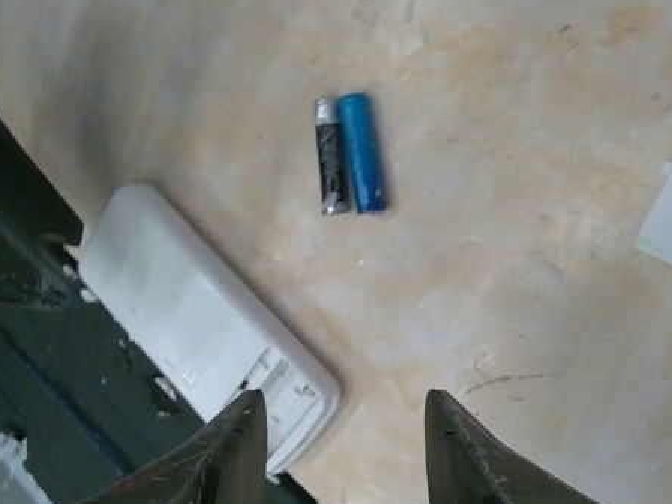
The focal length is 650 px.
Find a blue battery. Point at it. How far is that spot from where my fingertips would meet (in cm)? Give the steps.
Where the fingertips would meet: at (346, 401), depth ≈ 14.9 cm
Blue battery: at (365, 168), depth ≈ 23.1 cm
Ahead = object depth - fingertip depth = 23.1 - 14.9 = 8.2 cm
Right of the fingertips ≈ 0.5 cm
Down from the fingertips ≈ -7.1 cm
Distance = √(ahead² + right² + down²) = √(8.2² + 0.5² + (-7.1)²) = 10.9 cm
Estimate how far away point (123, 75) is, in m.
0.288
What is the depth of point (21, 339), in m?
0.342
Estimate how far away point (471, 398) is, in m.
0.234
